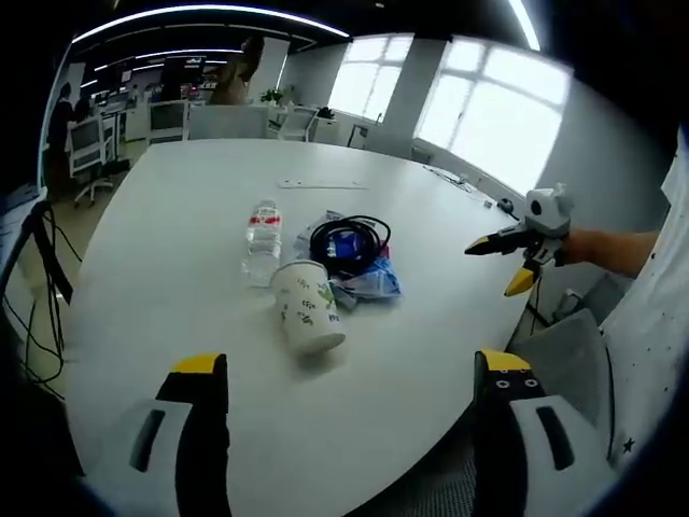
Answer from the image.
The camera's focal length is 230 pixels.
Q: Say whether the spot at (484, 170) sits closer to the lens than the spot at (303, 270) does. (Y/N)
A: N
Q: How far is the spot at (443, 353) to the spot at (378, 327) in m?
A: approx. 0.099 meters
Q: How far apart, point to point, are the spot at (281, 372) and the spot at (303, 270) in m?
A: approx. 0.106 meters
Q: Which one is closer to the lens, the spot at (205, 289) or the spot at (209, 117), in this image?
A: the spot at (205, 289)
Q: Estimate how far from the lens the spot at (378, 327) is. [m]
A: approx. 0.279 meters
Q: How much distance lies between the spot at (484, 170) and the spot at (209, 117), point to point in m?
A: approx. 2.650 meters
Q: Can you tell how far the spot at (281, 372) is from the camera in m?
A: approx. 0.196 meters
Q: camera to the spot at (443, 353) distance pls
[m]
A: approx. 0.269 meters
